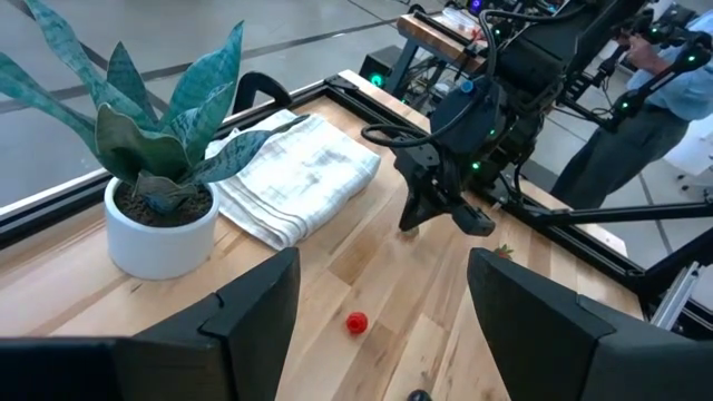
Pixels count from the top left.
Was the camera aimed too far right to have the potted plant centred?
yes
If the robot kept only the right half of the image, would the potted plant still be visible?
no
